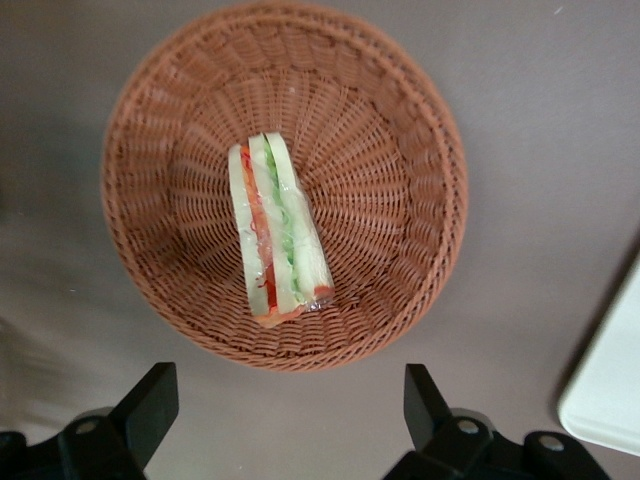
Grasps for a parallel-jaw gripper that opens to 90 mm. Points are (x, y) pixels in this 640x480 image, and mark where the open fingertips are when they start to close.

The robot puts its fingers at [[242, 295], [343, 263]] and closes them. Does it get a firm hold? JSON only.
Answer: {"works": true}

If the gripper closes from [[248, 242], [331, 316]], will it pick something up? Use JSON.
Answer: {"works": false, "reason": "slips"}

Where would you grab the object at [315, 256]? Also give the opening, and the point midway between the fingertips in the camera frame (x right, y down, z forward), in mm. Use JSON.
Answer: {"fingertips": [[244, 293], [340, 261]], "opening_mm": 73, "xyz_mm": [-22, 23, 269]}

